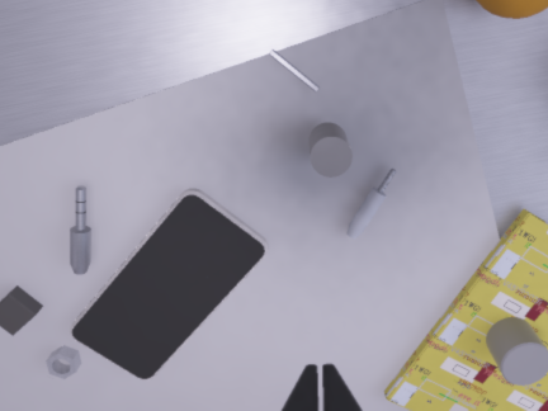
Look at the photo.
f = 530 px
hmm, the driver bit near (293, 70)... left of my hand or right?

Left.

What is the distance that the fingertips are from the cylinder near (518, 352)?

263 mm.

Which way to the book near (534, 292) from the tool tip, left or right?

Right.

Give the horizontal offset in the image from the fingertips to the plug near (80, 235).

152 mm left.

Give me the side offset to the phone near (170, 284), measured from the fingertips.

100 mm left.

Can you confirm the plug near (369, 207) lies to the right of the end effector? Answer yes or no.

Yes.

